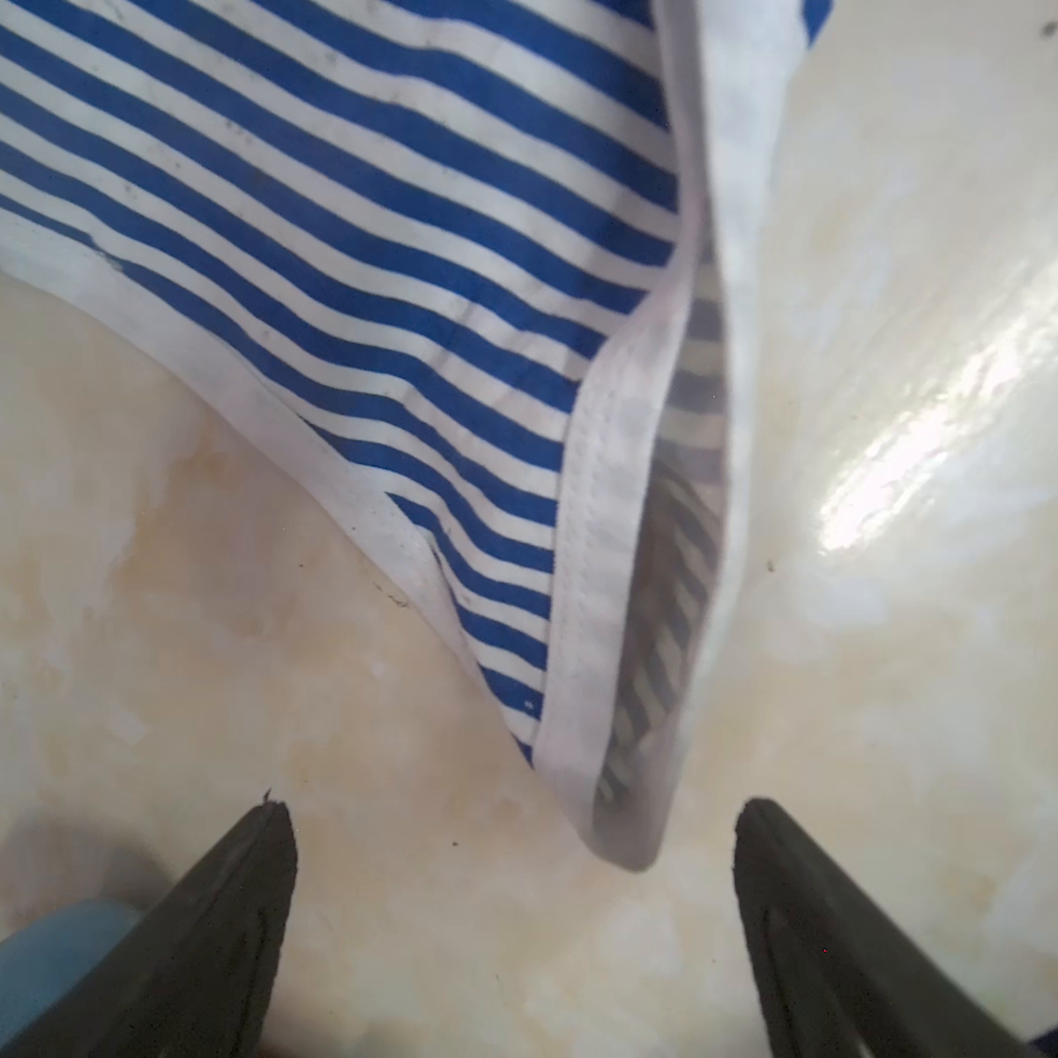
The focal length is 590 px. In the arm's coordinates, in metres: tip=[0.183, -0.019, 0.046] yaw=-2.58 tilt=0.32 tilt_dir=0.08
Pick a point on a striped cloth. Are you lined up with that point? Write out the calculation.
Striped cloth: at (359, 200)
Where the gripper would land: (546, 708)
Offset right in the image ≈ -0.038 m
Offset up in the image ≈ 0.095 m
Image right, in the arm's axes = (cos(yaw), sin(yaw)) = (cos(-2.58), sin(-2.58)) = (-0.846, -0.533)
Image up, in the arm's axes = (-sin(yaw), cos(yaw)) = (0.533, -0.846)
Move = offset right × image right + offset up × image up = -0.038 × (-0.846, -0.533) + 0.095 × (0.533, -0.846) = (0.083, -0.060) m
Goal = tip + move = (0.183, -0.019) + (0.083, -0.060) = (0.266, -0.079) m
Length of the move = √(0.083² + (-0.060)²) = 0.102 m
Lined up (within 0.02 m)? 0.102 ≥ 0.02, so no
